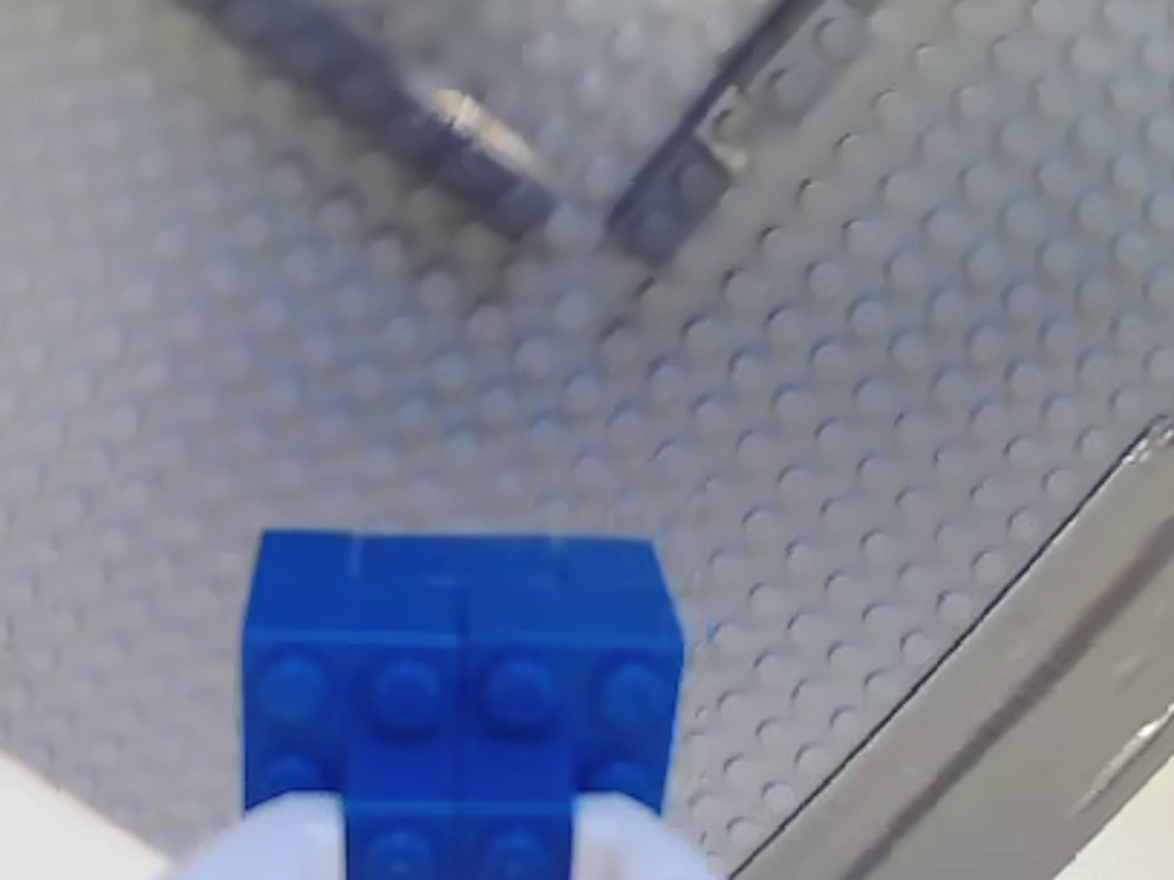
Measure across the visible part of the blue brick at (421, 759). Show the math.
Real size ≈ 3.4 cm
Opposite edges: (242, 754), (669, 767)
Size in pixels = √((669 - 242)² + (767 - 754)²) = 427 px
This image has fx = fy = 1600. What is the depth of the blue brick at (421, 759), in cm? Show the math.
Depth = focal length × real size / size in pixels = 1600 × 3.4 / 427 = 12.7 cm
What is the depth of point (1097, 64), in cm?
18.6
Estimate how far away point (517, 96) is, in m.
0.195
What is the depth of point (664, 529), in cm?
22.1
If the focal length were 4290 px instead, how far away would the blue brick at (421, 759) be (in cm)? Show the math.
Depth = focal length × real size / size in pixels = 4290 × 3.4 / 427 = 34.2 cm
